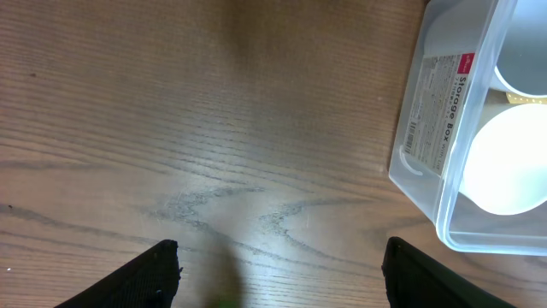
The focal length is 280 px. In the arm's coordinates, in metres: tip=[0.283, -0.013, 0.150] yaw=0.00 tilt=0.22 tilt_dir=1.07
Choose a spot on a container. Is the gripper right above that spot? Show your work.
Container: at (432, 128)
Where the gripper would land: (255, 144)
Gap right in the picture ~ 0.125 m
Gap up in the picture ~ 0.025 m
Picture right, in the arm's axes = (cos(yaw), sin(yaw)) = (cos(0.00), sin(0.00)) = (1.000, 0.000)
Picture up, in the arm's axes = (-sin(yaw), cos(yaw)) = (0.000, 1.000)
Move = gap right * picture right + gap up * picture up = 0.125 * (1.000, 0.000) + 0.025 * (0.000, 1.000) = (0.125, 0.025) m
New position = tip + move = (0.283, -0.013) + (0.125, 0.025) = (0.408, 0.012) m
Distance to move = sqrt(0.125**2 + 0.025**2) = 0.127 m
Lined up (within 0.02 m)? 0.127 >= 0.02, so no
